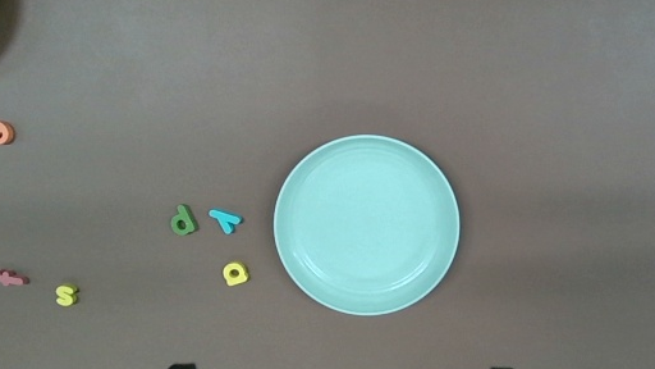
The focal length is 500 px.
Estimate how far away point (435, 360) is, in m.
0.585
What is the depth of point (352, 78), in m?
0.523
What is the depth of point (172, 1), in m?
0.512
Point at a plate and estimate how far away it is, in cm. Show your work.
Pixel: (367, 214)
Endpoints: (274, 224), (458, 224)
Span in pixels = 458 - 274 = 184 px
Physical span ≈ 19.8 cm
Distance from the camera = focal length · physical span / span in pixels = 500 · 19.8 / 184 = 53.8 cm
